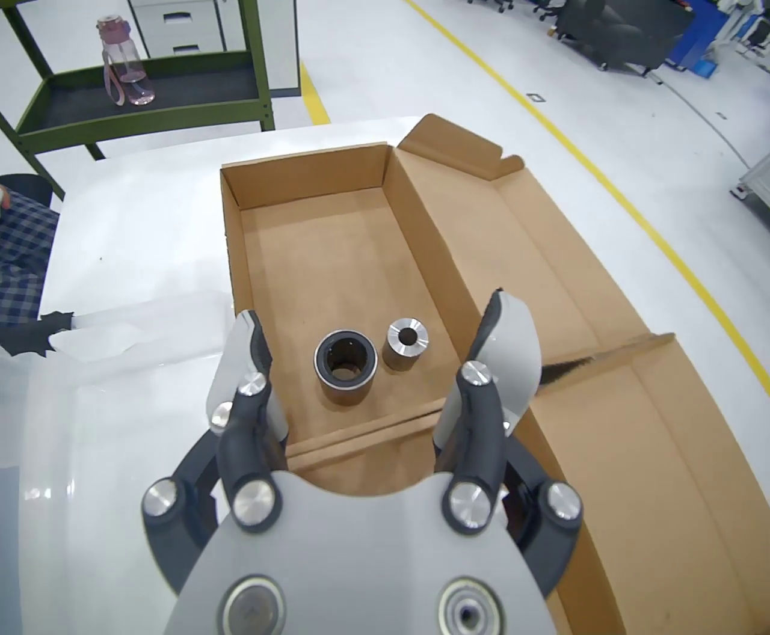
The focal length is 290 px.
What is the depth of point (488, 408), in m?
0.08
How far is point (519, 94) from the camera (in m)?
1.90
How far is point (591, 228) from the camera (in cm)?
131.4
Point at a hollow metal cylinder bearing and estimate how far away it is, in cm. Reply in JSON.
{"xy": [346, 356], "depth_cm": 26.3}
